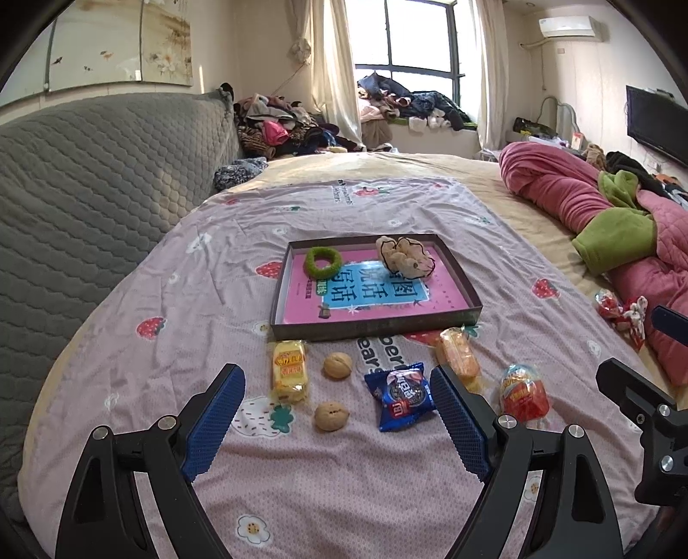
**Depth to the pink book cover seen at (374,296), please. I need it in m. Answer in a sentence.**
The pink book cover seen at (374,296) sits about 0.424m away.

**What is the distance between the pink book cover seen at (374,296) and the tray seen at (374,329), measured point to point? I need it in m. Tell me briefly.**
Roughly 0.080m in a straight line.

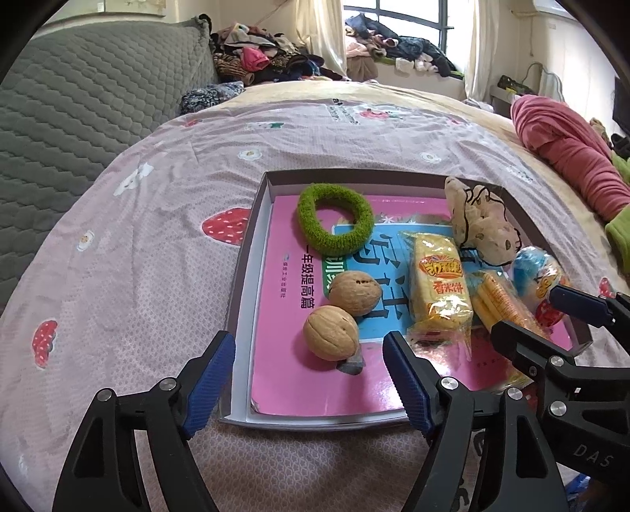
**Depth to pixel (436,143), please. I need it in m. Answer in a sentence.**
Pixel (436,143) sits about 0.356m away.

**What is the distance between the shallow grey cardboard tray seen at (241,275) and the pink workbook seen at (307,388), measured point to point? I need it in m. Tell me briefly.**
Roughly 0.087m in a straight line.

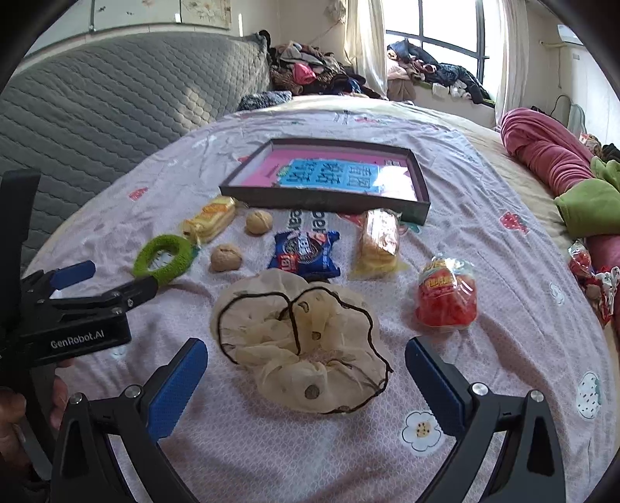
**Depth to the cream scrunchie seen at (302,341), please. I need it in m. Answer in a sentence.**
The cream scrunchie seen at (302,341) sits about 0.144m away.

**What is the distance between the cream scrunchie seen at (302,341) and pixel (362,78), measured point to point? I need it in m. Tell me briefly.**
Roughly 2.440m in a straight line.

